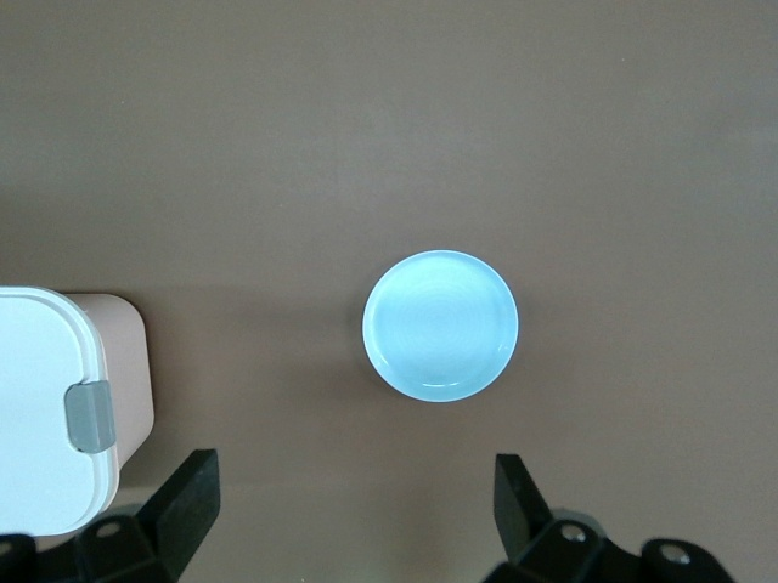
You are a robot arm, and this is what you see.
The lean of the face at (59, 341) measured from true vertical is 86 deg.
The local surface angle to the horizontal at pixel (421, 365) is 3 deg.
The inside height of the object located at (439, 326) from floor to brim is 1.4 centimeters.
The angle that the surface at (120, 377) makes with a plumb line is 13 deg.
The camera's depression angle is 82 deg.
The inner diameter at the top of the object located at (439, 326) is 17.2 centimeters.
